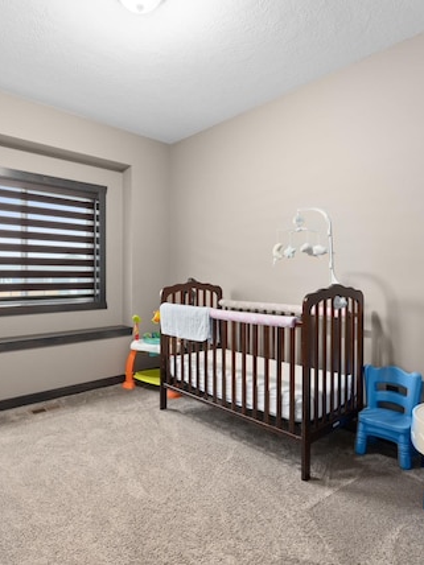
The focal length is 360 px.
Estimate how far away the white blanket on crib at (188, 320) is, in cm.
240.0
